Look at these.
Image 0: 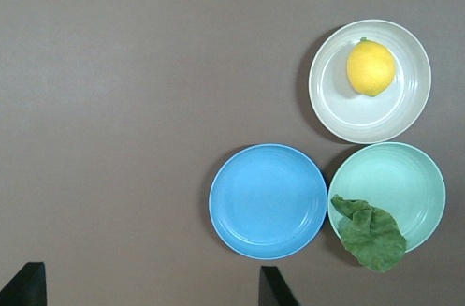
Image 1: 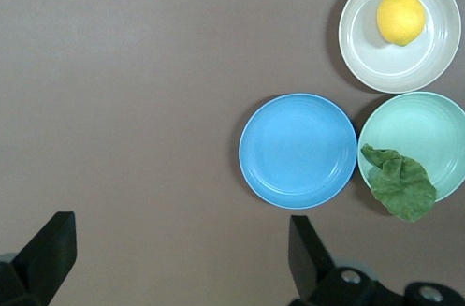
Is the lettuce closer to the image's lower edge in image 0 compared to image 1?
yes
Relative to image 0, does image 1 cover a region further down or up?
down
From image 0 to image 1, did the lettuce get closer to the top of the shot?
yes
